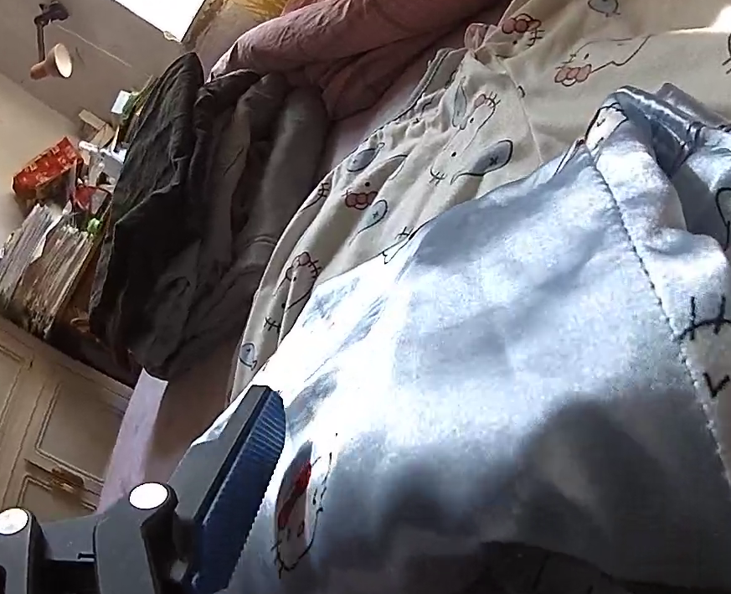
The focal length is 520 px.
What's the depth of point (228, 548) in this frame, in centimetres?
About 8.4 centimetres.

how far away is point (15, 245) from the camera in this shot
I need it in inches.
It's 46.7 inches away.

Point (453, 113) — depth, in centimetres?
Around 28.8 centimetres.

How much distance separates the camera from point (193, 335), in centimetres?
Point (193, 335) sits about 48.3 centimetres away.

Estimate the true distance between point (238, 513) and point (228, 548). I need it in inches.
Roughly 0.3 inches in a straight line.

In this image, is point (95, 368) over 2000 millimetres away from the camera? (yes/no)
No.

